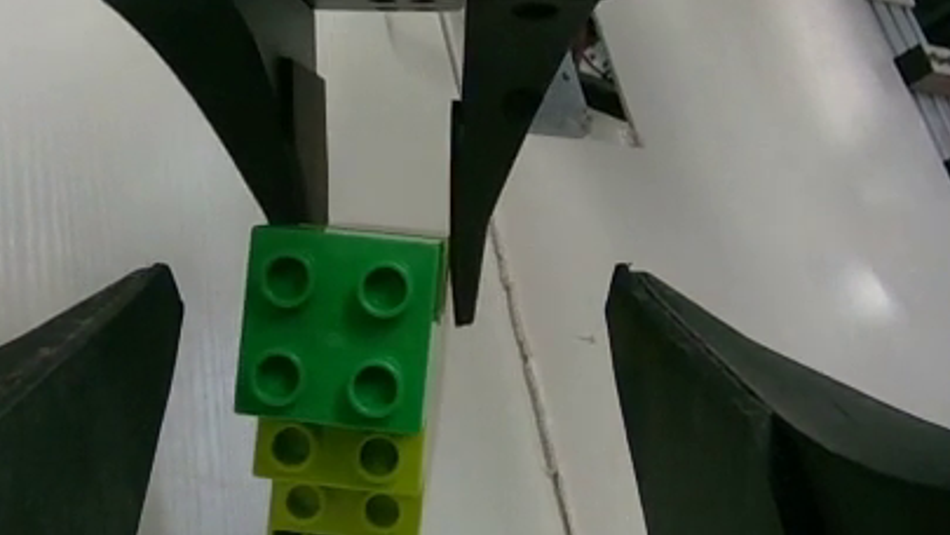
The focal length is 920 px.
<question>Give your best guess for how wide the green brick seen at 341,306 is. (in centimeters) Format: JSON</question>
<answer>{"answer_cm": 3.2}</answer>
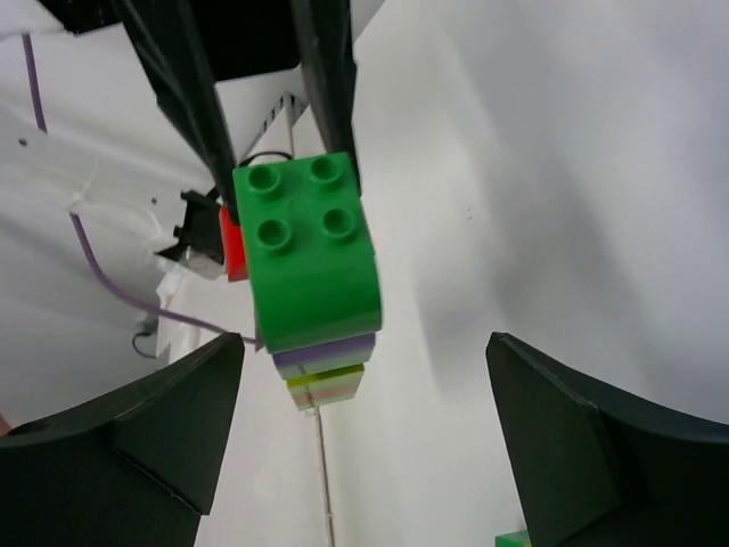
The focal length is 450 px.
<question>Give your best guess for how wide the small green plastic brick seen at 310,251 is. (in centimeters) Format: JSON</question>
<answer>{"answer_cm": 3.1}</answer>
